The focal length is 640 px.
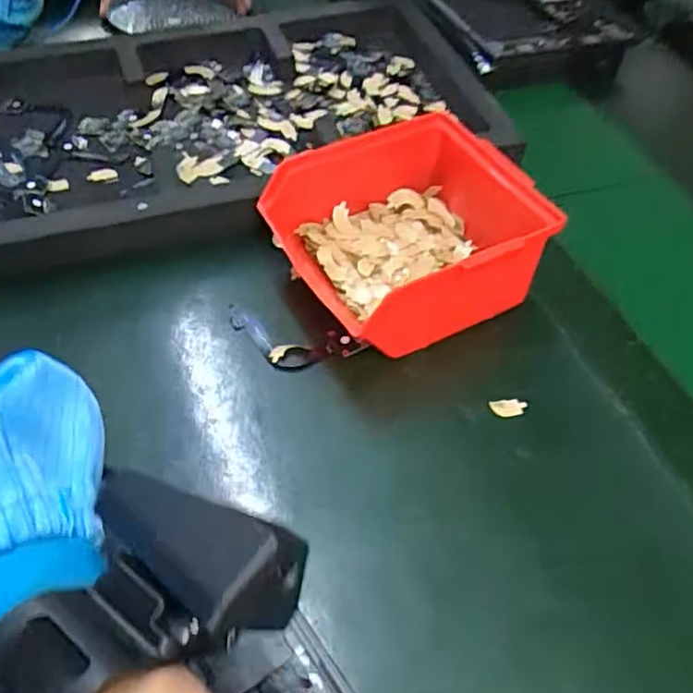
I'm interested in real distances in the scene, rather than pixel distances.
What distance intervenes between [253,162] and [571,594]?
0.339 meters

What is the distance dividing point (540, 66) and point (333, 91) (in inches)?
7.19

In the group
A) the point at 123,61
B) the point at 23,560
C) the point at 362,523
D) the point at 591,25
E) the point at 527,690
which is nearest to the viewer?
the point at 23,560

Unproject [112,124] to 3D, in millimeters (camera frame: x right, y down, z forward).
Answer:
(-171, -162, 475)

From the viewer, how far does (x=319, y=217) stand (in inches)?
16.02

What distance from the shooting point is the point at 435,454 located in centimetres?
32.6

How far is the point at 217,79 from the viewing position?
51.5 cm

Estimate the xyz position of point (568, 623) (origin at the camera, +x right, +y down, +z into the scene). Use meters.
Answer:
(0.099, 0.123, 0.279)

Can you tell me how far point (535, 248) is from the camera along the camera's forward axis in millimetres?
345

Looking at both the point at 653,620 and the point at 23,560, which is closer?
the point at 23,560

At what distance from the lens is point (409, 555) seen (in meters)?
0.292

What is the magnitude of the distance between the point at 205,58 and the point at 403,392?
33.6 cm

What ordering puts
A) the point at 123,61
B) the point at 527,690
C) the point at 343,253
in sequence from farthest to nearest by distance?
the point at 123,61
the point at 343,253
the point at 527,690

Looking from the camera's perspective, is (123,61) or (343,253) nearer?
(343,253)

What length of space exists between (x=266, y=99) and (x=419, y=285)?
251mm

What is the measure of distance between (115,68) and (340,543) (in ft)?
1.357

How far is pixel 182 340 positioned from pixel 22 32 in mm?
326

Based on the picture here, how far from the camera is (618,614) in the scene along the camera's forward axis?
0.281 m

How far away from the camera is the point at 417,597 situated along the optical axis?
0.280 metres

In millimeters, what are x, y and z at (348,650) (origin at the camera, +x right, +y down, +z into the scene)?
(1, 127, 261)

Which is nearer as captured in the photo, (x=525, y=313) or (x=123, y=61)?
(x=525, y=313)

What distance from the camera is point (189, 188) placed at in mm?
424

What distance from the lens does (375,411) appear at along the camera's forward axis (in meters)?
0.341
